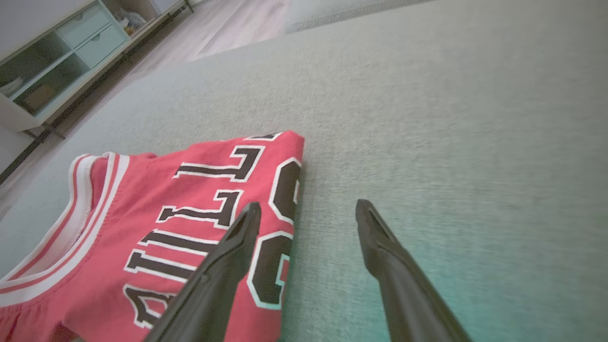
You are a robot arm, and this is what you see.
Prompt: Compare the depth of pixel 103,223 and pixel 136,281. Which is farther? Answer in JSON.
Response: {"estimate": "pixel 103,223"}

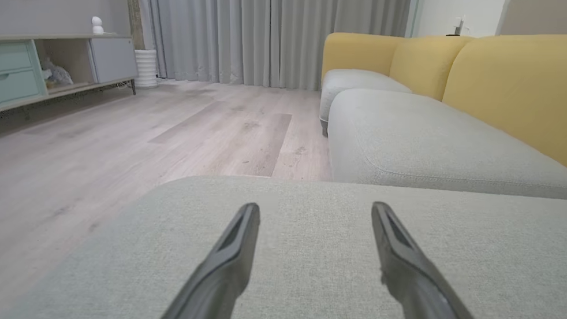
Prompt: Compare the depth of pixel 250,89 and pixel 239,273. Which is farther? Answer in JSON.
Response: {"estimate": "pixel 250,89"}

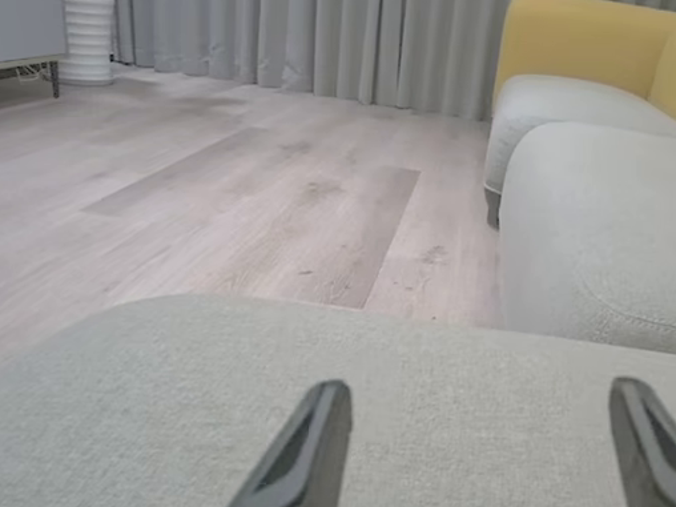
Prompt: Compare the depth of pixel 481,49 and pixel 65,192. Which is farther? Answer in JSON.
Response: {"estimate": "pixel 481,49"}

